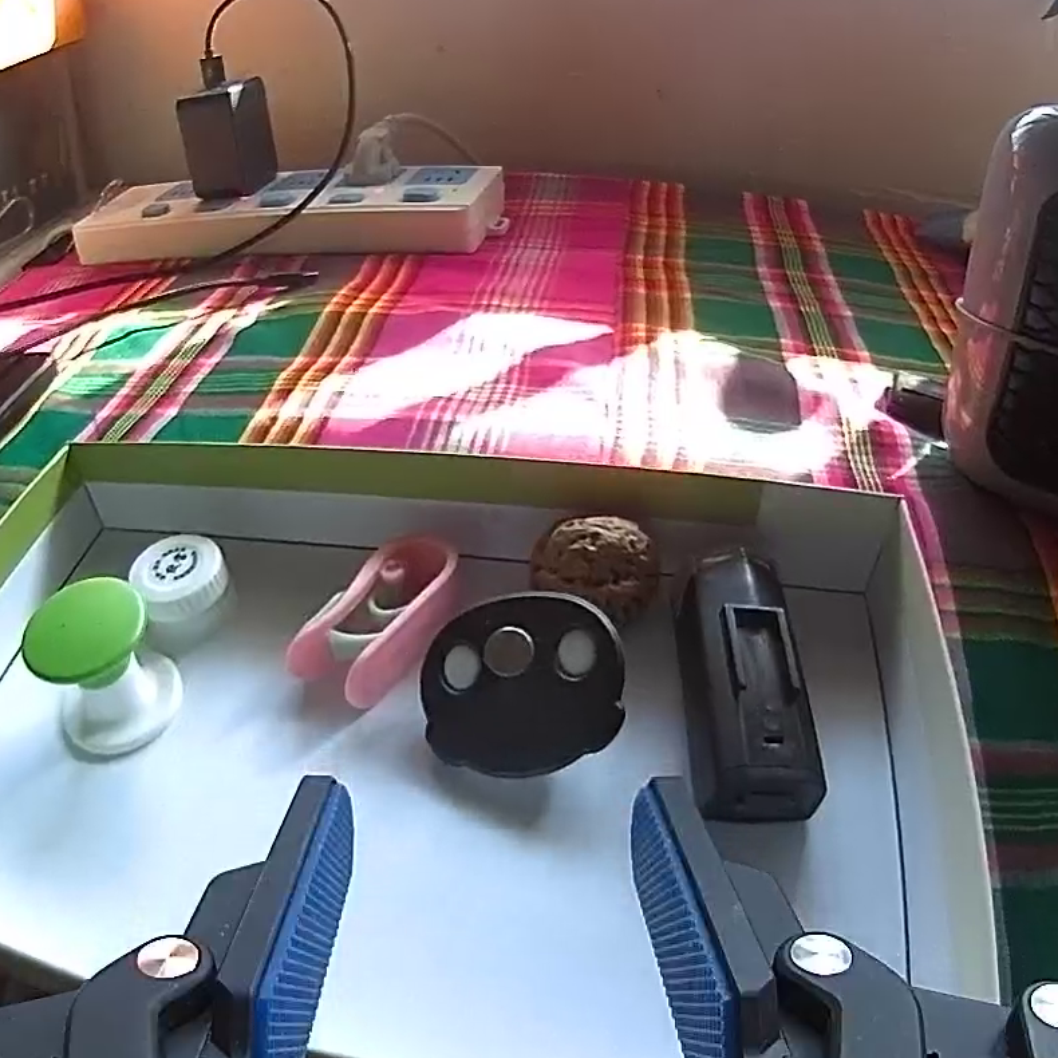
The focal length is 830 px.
1. Numbering them 1 and 2 from the right in this photo, which gets number 1, the box lid or the walnut?
The box lid.
2. Scanning the photo from right to left, which object comes up first: the box lid or the white cap @ (x=180, y=579)?
The box lid.
3. To narrow the gap between the black disc and the green-topped knob by nudging only the green-topped knob, which side of the green-topped knob do you touch, right or left, in the camera's view?
Left.
4. Suppose a coordinate system puts the green-topped knob at a higher x than the walnut. Toward which image side, left or right, does x increase?
Left.
